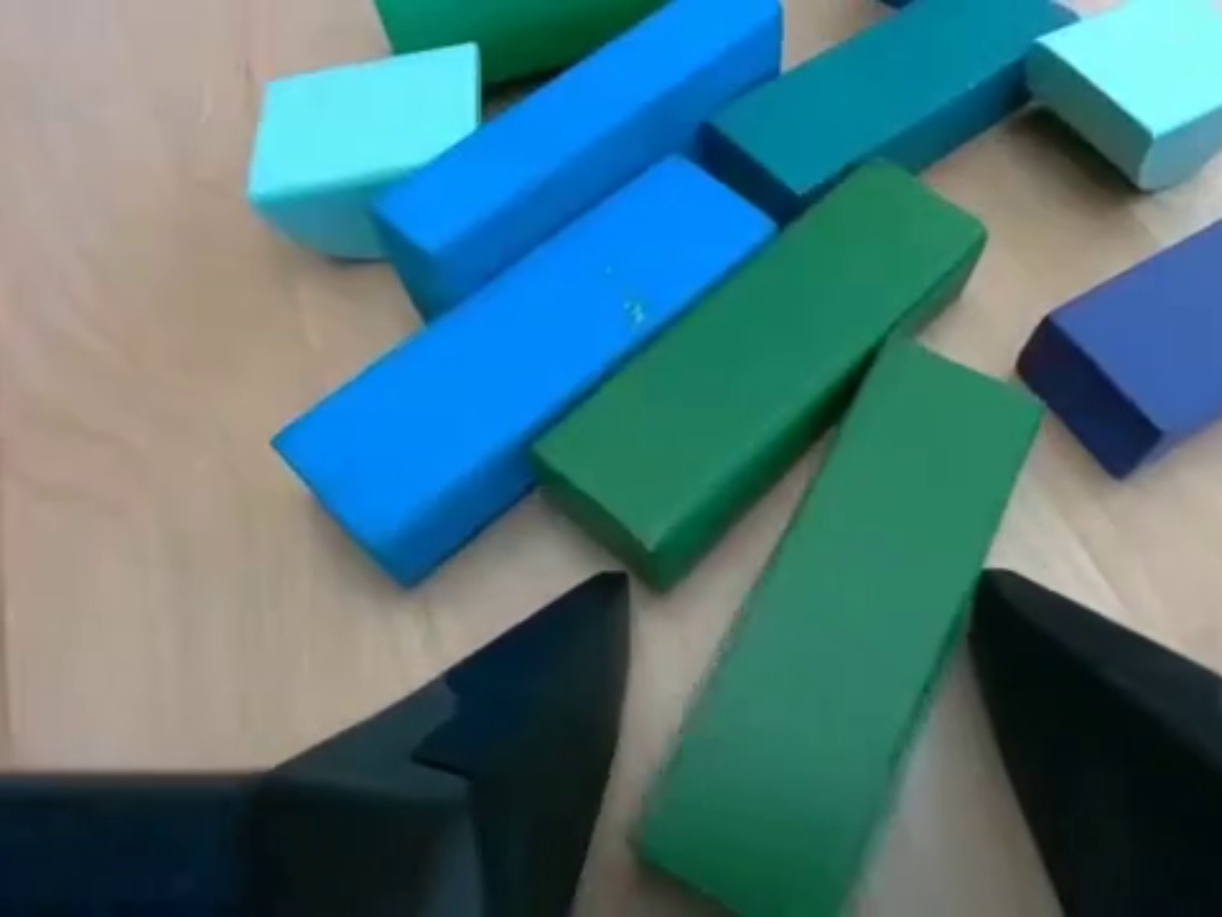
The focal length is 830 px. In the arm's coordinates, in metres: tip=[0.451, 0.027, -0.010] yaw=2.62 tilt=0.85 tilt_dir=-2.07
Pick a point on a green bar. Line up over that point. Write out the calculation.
Green bar: at (851, 612)
Where the gripper would land: (809, 605)
Offset right in the picture ≈ 0.003 m
Offset up in the picture ≈ -0.006 m
Picture right, in the arm's axes = (cos(yaw), sin(yaw)) = (cos(2.62), sin(2.62)) = (-0.867, 0.498)
Picture up, in the arm's axes = (-sin(yaw), cos(yaw)) = (-0.498, -0.867)
Move = offset right × picture right + offset up × picture up = 0.003 × (-0.867, 0.498) + (-0.006) × (-0.498, -0.867) = (0.000, 0.007) m
New position = tip + move = (0.451, 0.027) + (0.000, 0.007) = (0.451, 0.034) m
Length of the move = √(0.000² + 0.007²) = 0.007 m
Already lined up (within 0.02 m)? 0.007 < 0.02, so yes
